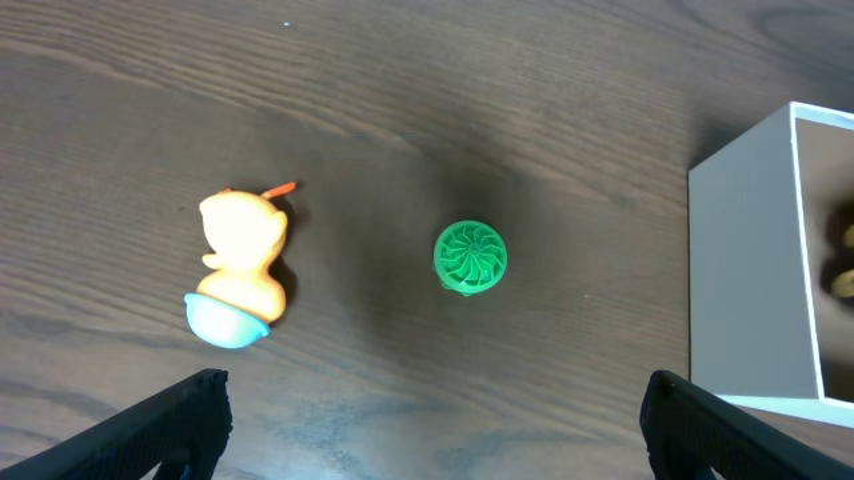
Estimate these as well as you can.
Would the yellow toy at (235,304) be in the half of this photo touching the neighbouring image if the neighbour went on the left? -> Yes.
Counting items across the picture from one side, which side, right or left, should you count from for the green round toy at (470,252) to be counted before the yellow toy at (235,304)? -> Right.
